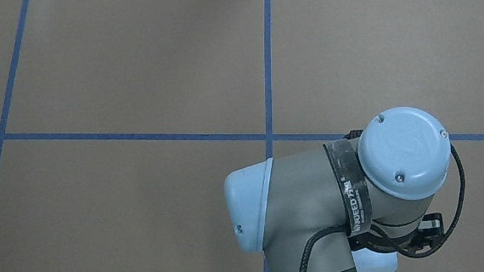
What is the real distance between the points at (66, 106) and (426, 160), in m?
0.64
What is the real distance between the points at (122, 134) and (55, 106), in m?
0.12
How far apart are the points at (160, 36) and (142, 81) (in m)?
0.09
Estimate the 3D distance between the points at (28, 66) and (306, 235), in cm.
65.6
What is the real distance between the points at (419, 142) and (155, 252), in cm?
46.7
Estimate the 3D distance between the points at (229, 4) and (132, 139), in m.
0.29
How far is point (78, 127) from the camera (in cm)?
89.9
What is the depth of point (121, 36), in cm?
96.4
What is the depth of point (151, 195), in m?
0.86
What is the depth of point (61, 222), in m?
0.85
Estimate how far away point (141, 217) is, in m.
0.85
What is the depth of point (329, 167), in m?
0.50
